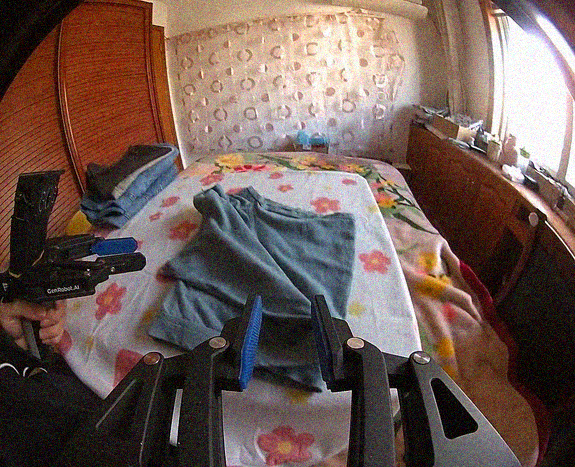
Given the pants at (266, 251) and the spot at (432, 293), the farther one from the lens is the spot at (432, 293).
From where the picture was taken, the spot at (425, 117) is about 143.3 centimeters away.
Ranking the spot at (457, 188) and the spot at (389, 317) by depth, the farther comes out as the spot at (457, 188).
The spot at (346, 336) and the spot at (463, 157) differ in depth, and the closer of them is the spot at (346, 336).
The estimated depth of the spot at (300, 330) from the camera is 21.2 centimeters.
